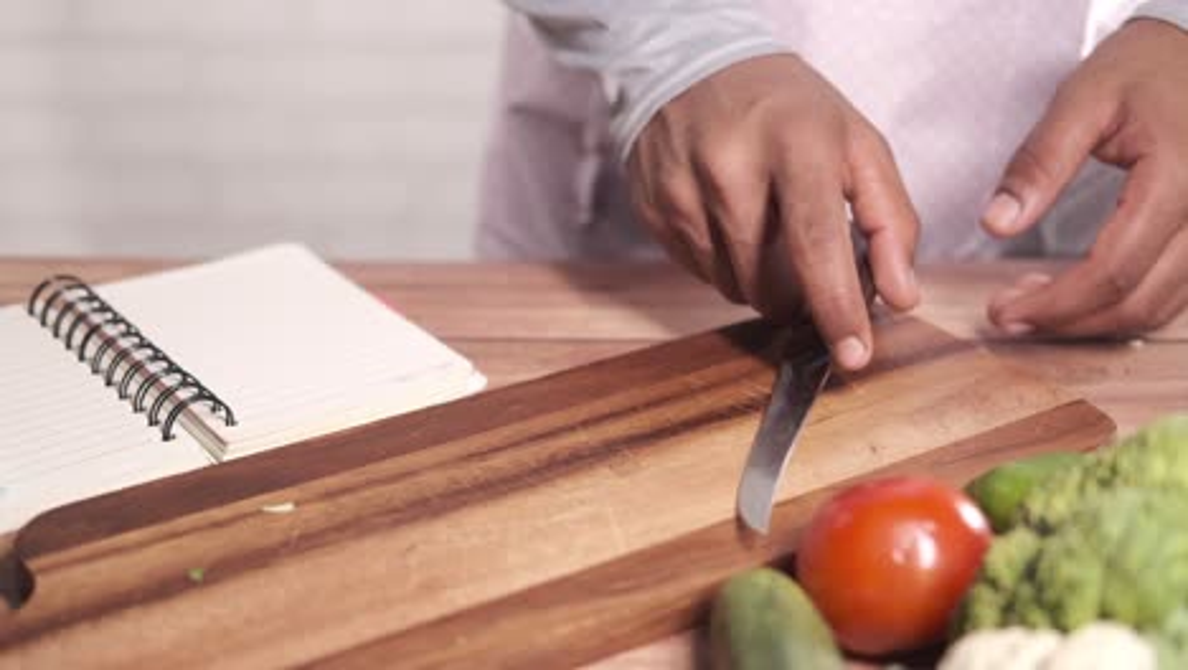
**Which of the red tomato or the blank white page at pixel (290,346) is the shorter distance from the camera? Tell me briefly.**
Closer: the red tomato

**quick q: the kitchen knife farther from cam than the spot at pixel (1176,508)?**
Yes.

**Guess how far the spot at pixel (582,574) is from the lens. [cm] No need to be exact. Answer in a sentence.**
The depth is 91 cm.

